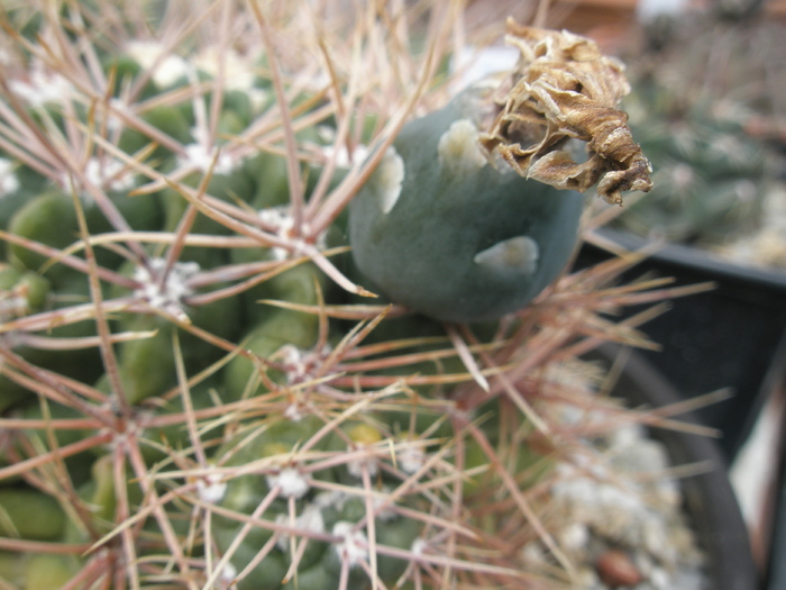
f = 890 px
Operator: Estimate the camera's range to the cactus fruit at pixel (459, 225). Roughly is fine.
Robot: 6 centimeters
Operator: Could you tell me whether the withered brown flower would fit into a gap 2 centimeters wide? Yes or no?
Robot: yes
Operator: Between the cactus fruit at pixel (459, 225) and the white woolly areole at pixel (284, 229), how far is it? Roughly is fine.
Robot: 2 centimeters
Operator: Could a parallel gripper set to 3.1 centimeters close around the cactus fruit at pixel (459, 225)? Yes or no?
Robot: yes
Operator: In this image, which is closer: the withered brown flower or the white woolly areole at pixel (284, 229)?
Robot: the withered brown flower
